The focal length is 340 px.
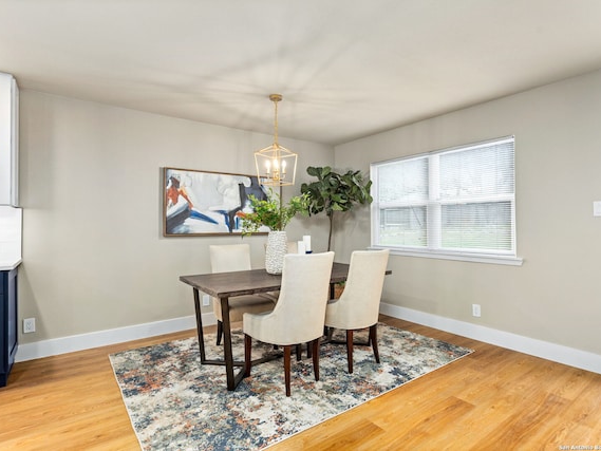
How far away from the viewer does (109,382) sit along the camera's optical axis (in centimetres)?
261

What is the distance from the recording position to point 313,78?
282 centimetres

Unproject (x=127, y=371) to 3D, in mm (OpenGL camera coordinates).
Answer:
(-1416, -1194, -2793)

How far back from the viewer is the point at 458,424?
1987mm

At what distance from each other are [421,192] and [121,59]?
130 inches

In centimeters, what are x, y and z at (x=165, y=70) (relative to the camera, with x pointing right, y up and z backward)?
(-107, 123, -269)

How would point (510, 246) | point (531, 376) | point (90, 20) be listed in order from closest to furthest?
point (90, 20) < point (531, 376) < point (510, 246)

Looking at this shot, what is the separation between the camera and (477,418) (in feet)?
6.68

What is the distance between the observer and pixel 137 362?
2.96 metres

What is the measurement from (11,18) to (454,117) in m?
3.76

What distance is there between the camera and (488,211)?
133 inches

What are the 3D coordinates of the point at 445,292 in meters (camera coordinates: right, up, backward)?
(1.62, -0.75, -3.71)

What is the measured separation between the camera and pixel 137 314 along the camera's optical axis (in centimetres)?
364

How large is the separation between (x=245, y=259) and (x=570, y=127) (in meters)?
3.20

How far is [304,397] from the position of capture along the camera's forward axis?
2.30 meters

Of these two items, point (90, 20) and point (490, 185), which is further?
point (490, 185)

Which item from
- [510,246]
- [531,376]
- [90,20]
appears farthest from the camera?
[510,246]

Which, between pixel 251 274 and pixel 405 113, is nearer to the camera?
pixel 251 274

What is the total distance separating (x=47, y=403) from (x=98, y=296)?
4.11 feet

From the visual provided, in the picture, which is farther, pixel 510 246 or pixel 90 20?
pixel 510 246

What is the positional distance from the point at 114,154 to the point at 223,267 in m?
1.63

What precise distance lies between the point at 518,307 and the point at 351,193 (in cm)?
228

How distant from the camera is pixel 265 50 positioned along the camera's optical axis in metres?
2.38
